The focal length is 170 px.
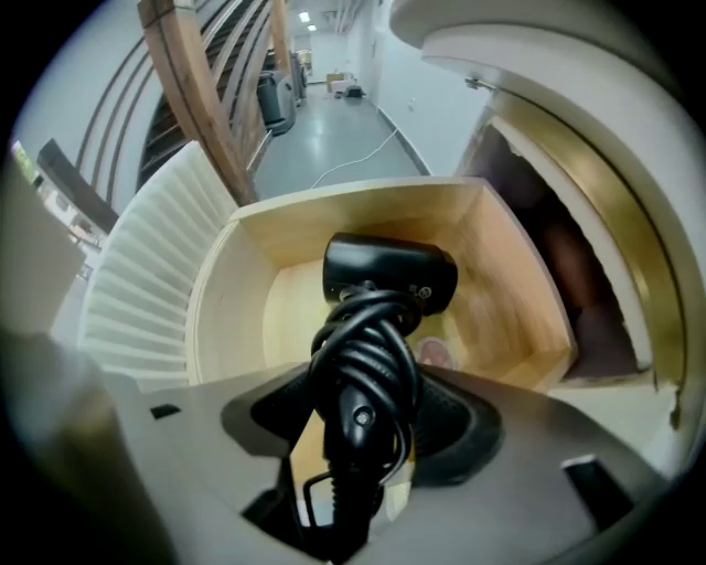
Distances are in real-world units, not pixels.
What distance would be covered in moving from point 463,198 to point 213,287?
26.9 centimetres

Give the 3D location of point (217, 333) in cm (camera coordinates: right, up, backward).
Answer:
(-12.4, -4.8, -11.7)

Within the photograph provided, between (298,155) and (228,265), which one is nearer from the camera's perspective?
(228,265)

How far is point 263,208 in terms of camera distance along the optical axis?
0.14 m

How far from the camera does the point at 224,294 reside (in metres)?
0.13

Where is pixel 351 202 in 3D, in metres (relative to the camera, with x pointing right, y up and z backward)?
(-0.007, 0.074, -0.150)

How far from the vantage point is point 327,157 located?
46.51 inches

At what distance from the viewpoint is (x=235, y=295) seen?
14.4 centimetres

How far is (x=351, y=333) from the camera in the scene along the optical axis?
0.305ft

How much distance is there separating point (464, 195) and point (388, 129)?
196.3 centimetres

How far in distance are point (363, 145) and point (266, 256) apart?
160.2cm

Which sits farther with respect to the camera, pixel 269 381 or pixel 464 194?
pixel 464 194

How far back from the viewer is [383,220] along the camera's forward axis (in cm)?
17.6

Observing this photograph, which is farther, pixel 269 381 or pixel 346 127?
pixel 346 127

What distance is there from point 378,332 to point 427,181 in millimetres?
153

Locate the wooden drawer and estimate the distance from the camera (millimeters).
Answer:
[215, 297], 118 millimeters

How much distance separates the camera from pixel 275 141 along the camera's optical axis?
1294 millimetres

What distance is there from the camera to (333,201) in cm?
14.6
